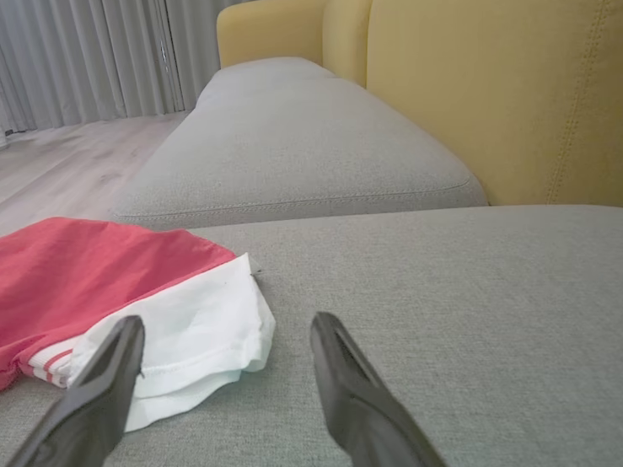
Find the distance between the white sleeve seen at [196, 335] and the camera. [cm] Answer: 21.3 centimetres.
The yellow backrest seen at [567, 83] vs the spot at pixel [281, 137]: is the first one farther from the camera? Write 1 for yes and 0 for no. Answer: 0
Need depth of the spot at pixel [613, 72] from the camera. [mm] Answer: 511 millimetres.
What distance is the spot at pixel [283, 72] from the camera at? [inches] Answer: 67.4 inches.
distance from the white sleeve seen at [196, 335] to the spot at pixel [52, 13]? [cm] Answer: 394.5 centimetres.
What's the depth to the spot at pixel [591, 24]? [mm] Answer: 508 millimetres.
